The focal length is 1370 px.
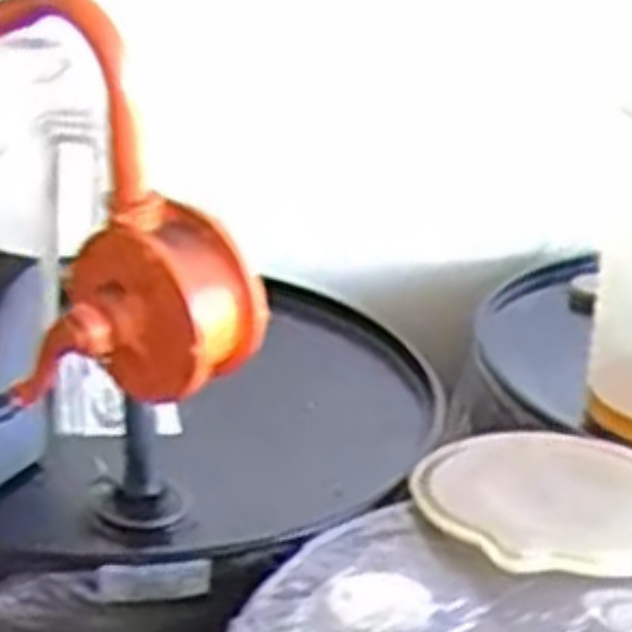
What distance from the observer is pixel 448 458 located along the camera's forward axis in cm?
102.6

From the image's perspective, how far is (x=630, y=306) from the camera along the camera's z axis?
1131mm

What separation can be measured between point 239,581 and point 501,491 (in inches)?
7.89

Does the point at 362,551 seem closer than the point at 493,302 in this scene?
Yes

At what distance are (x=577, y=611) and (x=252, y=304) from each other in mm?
289

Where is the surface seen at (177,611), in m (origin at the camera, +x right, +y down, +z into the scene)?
(-0.094, 0.201, 0.912)

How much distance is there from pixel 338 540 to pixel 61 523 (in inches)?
7.78

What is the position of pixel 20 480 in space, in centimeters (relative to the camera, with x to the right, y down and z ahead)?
(-21.6, 12.0, 98.0)

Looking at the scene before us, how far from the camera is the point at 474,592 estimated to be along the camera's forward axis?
889mm

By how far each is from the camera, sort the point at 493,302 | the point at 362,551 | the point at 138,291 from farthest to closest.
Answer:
the point at 493,302
the point at 362,551
the point at 138,291

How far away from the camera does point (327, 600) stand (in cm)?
86.4

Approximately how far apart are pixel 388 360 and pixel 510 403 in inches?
4.68

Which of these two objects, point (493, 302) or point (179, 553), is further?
point (493, 302)

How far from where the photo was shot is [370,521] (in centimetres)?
94.4

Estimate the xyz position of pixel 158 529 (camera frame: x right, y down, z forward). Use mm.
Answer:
(-108, 147, 928)

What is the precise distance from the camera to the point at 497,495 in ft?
3.18

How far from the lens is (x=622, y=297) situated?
1.13 metres

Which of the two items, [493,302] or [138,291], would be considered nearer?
[138,291]

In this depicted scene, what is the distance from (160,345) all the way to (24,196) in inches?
10.81

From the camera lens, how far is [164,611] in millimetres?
909

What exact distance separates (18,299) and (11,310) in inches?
0.43

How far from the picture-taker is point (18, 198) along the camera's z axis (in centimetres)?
105.6

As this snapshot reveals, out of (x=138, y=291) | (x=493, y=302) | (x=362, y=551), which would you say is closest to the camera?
(x=138, y=291)
